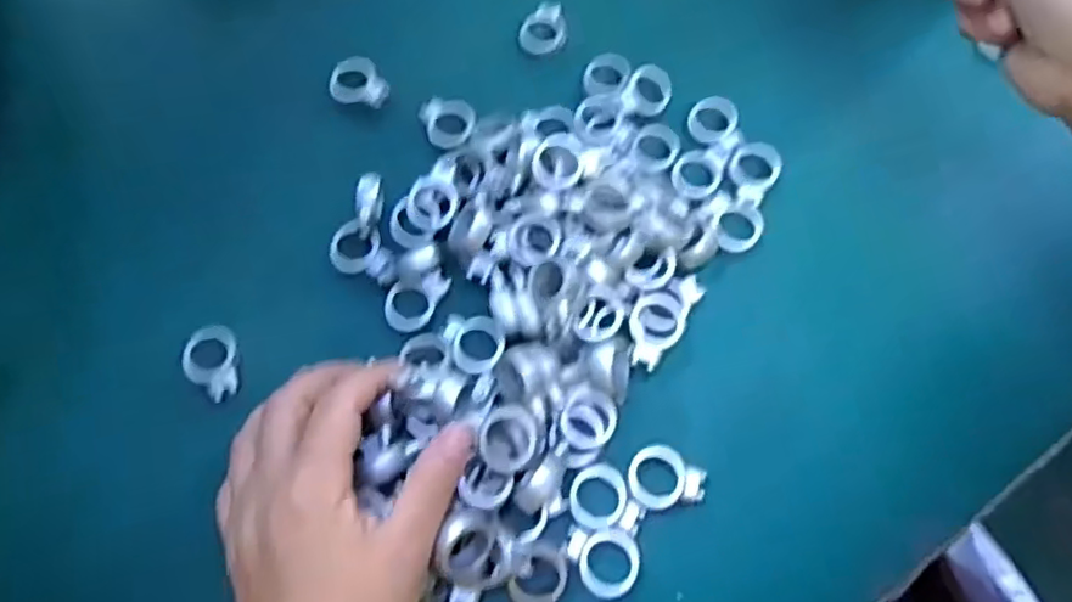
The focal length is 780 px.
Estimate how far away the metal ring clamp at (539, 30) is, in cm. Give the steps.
Opposite edges: (542, 2), (542, 56)
Physical size ≈ 3.3 cm
Size in the image = 56 − 2 = 54 px
Depth = focal length × physical size / size in the image = 780 × 3.3 / 54 = 47.7 cm
